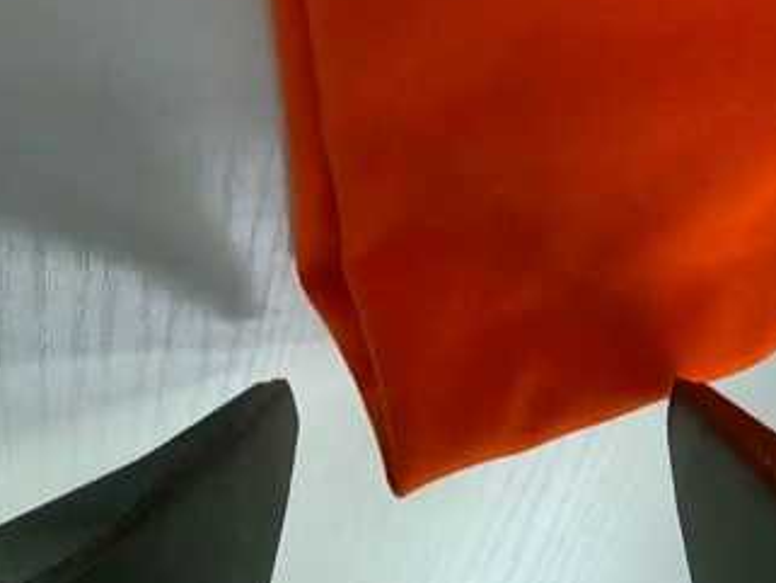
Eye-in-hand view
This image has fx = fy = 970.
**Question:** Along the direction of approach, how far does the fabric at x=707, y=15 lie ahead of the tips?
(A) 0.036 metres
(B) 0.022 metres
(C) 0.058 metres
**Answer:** A

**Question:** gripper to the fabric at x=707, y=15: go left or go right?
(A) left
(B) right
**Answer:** B

